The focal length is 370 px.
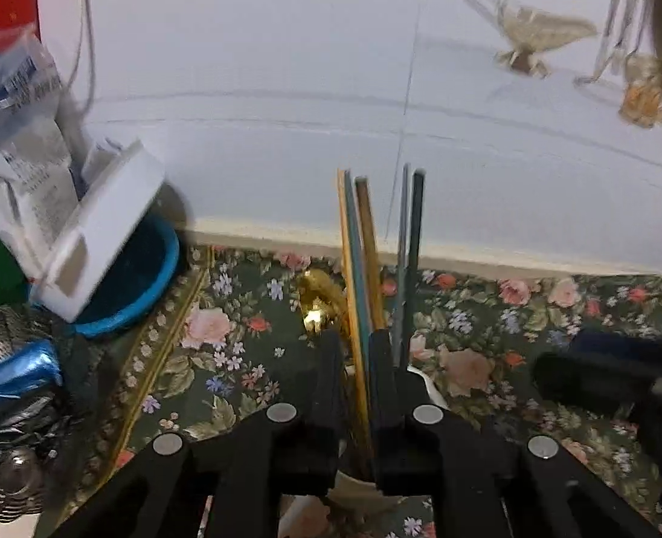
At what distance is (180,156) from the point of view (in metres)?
0.373

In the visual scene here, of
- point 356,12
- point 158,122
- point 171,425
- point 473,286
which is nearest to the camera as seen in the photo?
point 356,12

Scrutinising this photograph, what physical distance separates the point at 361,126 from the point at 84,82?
0.324 metres

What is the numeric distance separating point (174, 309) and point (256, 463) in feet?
1.119

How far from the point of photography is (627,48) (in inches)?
8.58

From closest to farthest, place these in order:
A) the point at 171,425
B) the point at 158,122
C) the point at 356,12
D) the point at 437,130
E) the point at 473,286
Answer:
1. the point at 356,12
2. the point at 171,425
3. the point at 437,130
4. the point at 158,122
5. the point at 473,286

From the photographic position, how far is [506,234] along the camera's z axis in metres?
0.384

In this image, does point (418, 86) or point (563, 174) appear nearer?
point (418, 86)

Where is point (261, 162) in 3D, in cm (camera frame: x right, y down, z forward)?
(-7.2, -10.9, 36.7)

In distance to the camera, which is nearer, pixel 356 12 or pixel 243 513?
pixel 243 513

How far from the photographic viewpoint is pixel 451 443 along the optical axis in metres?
0.068

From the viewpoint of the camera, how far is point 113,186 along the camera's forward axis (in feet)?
0.826

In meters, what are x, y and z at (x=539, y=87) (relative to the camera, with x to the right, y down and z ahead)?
(0.189, -0.165, 0.271)

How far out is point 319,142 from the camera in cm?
34.4

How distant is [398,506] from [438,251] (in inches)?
10.70

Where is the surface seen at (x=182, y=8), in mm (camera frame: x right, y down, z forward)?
(-144, -237, 262)

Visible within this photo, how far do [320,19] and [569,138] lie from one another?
0.263m

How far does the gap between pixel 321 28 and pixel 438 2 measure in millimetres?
103

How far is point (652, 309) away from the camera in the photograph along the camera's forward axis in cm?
33.5

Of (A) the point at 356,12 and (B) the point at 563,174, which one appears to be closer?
(A) the point at 356,12

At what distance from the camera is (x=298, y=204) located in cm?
39.6

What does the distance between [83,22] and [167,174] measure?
213mm

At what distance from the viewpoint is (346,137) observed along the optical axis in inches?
13.29
